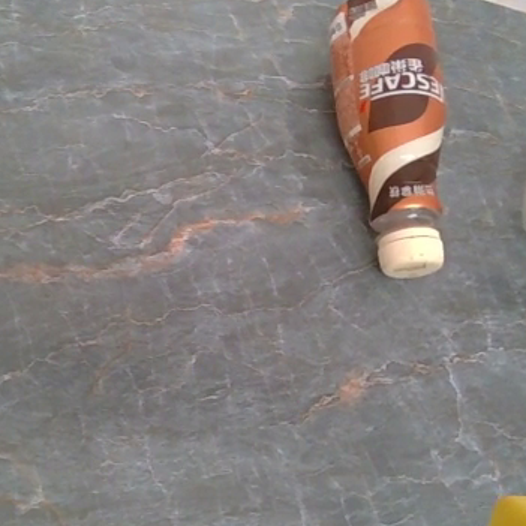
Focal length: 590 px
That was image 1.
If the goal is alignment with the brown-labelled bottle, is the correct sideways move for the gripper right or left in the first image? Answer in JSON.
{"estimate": "right"}
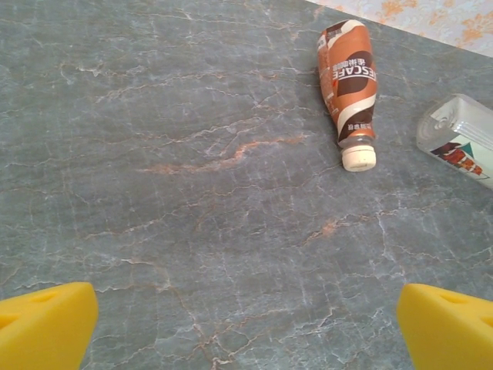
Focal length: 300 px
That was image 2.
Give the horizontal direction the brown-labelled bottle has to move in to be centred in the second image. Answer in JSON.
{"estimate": "left"}
